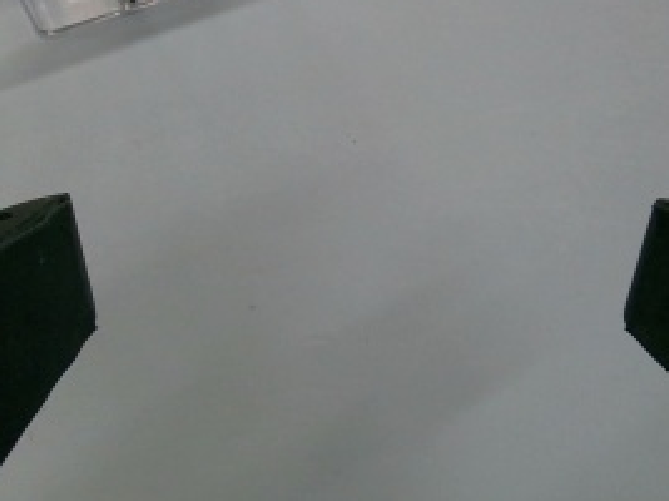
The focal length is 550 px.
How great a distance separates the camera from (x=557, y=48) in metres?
0.268

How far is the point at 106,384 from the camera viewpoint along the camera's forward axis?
0.171 m

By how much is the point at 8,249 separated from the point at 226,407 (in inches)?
4.41

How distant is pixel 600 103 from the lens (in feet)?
0.819

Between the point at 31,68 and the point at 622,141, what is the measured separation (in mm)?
263

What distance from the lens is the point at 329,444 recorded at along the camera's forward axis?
165 millimetres

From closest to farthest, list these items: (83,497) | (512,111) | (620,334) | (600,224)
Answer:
(83,497) → (620,334) → (600,224) → (512,111)

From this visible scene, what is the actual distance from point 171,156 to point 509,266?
13.9 cm

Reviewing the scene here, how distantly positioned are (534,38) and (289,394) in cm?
21.3

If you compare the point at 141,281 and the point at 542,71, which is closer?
the point at 141,281

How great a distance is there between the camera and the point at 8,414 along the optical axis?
6.8cm

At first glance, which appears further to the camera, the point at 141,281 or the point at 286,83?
the point at 286,83

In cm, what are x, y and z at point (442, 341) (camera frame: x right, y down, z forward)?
(3.7, 3.1, 18.5)

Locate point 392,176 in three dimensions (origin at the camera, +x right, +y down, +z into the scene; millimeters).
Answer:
(23, -30, 221)

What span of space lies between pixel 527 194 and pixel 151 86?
167 mm

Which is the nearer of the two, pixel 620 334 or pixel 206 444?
pixel 206 444

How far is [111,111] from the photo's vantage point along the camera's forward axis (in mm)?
232

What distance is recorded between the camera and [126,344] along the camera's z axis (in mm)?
179

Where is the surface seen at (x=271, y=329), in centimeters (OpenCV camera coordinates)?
(-2.1, 2.7, 18.4)

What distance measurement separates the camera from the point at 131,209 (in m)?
0.206

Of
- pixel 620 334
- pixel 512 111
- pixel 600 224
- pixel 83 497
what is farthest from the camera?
pixel 512 111

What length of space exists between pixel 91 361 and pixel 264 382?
0.057m

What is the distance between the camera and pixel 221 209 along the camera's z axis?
0.208 metres
